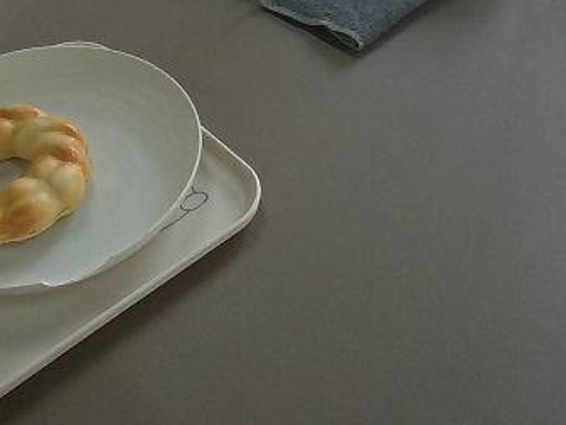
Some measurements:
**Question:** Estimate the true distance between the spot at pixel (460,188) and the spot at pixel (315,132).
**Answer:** 10.5 centimetres

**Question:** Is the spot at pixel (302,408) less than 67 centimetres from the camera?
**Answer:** Yes

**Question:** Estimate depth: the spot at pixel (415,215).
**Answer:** 48.2 centimetres

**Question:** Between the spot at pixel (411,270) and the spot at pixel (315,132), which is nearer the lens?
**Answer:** The spot at pixel (411,270)

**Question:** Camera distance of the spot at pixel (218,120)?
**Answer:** 54.0 centimetres

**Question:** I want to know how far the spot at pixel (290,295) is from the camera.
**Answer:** 44.8 centimetres

